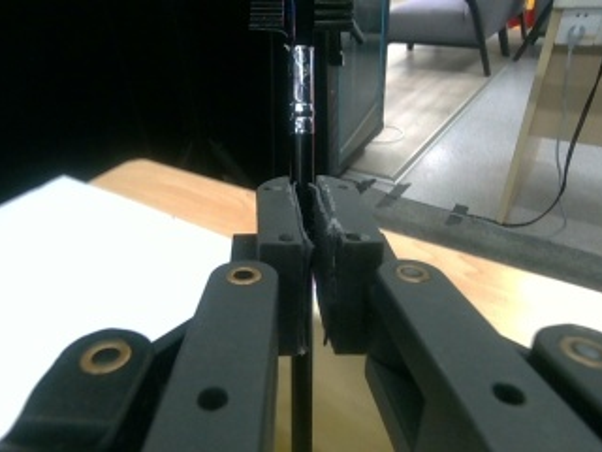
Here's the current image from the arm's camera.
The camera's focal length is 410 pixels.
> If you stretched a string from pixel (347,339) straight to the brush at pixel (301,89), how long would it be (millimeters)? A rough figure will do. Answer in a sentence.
The brush at pixel (301,89) lies at a distance from pixel (347,339) of about 62 millimeters.
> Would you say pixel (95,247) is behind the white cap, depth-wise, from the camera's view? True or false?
I'd need a view that shows the white cap, and this one doesn't.
